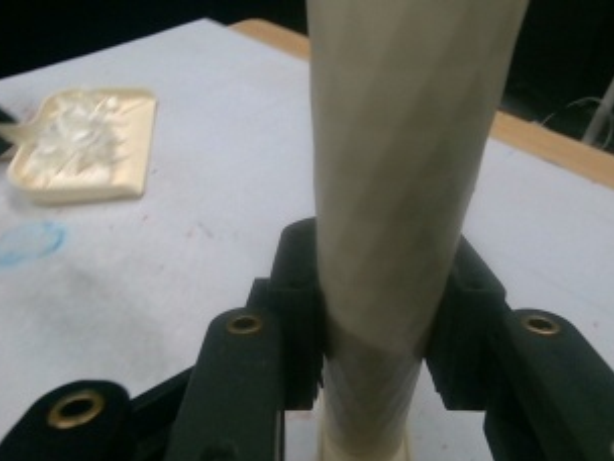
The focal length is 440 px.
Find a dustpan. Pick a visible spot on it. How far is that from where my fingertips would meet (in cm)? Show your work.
Where the fingertips would meet: at (367, 268), depth ≈ 11.2 cm
Dustpan: at (87, 142), depth ≈ 40.1 cm
Ahead = object depth - fingertip depth = 40.1 - 11.2 = 28.9 cm
Right of the fingertips ≈ -23.3 cm
Down from the fingertips ≈ -9.8 cm
Total distance = √(ahead² + right² + down²) = √(28.9² + (-23.3)² + (-9.8)²) = 38.4 cm
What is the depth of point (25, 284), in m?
0.305
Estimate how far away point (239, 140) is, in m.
0.442
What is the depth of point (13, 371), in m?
0.259
